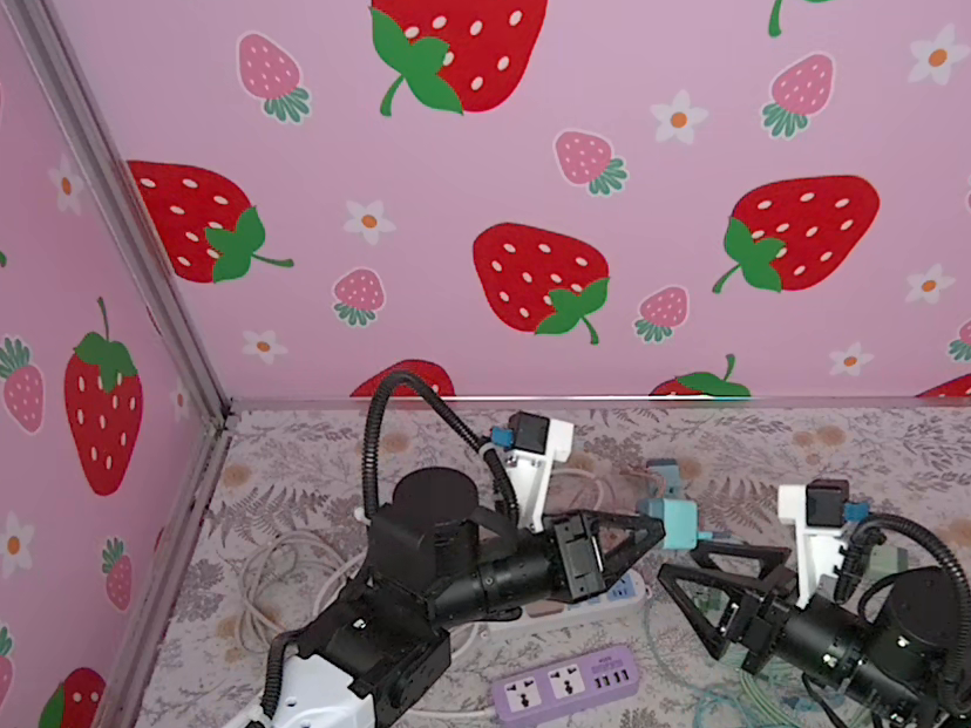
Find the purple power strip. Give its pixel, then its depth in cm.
(551, 693), 92.6 cm
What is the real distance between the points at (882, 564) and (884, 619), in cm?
49.8
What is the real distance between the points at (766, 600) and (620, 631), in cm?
42.4
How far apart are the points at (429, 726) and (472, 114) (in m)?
0.68
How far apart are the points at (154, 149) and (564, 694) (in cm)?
77.5
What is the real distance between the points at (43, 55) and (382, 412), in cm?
63.7
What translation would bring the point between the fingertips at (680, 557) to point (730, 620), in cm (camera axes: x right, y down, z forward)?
2.9, 4.2, -6.2
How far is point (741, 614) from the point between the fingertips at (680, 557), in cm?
9.2
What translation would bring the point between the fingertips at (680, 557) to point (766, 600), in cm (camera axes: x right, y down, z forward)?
5.0, 2.3, -8.8
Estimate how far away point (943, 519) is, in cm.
111.8
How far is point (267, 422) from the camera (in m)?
1.22
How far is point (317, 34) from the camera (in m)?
0.89
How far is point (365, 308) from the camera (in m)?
1.16
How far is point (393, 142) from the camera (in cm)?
96.3
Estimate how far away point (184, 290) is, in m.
1.11
